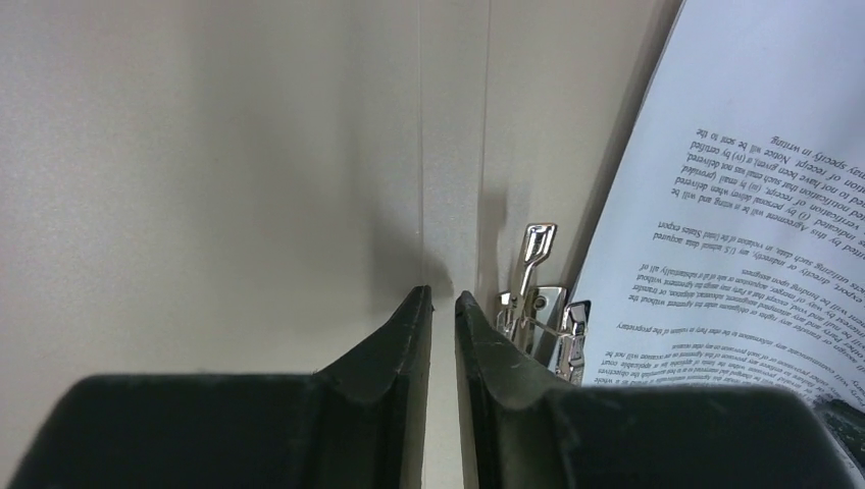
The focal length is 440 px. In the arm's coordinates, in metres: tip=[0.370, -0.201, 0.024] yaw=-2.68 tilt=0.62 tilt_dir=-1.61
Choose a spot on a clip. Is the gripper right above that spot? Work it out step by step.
Clip: at (542, 325)
Spot straight below the gripper: (435, 295)
Error right in the picture ≈ 0.040 m
Error up in the picture ≈ -0.016 m
Picture right, in the arm's axes = (cos(yaw), sin(yaw)) = (cos(-2.68), sin(-2.68)) = (-0.895, -0.445)
Picture up, in the arm's axes = (-sin(yaw), cos(yaw)) = (0.445, -0.895)
Move = error right * picture right + error up * picture up = 0.040 * (-0.895, -0.445) + (-0.016) * (0.445, -0.895) = (-0.043, -0.003) m
Goal = tip + move = (0.370, -0.201) + (-0.043, -0.003) = (0.327, -0.204) m
Distance to move = sqrt((-0.043)^2 + (-0.003)^2) = 0.043 m
Lined up (within 0.02 m)? 0.043 >= 0.02, so no
